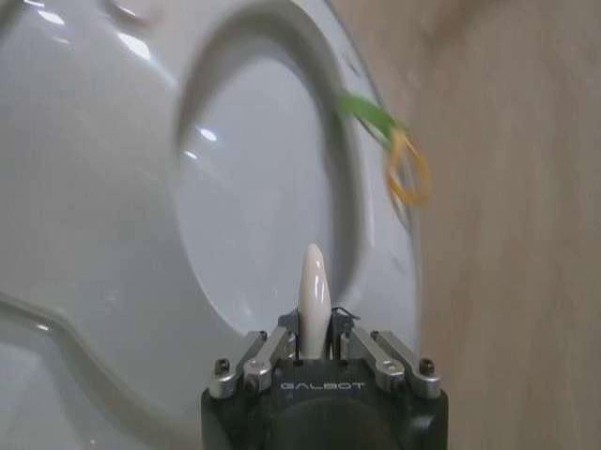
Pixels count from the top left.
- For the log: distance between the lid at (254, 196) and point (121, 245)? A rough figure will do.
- Approximately 16 centimeters.
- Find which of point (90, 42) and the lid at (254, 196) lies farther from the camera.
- Farther: the lid at (254, 196)
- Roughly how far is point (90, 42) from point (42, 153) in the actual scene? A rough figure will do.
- About 6 centimeters apart.
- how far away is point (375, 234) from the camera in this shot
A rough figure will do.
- It's 33 centimeters away.
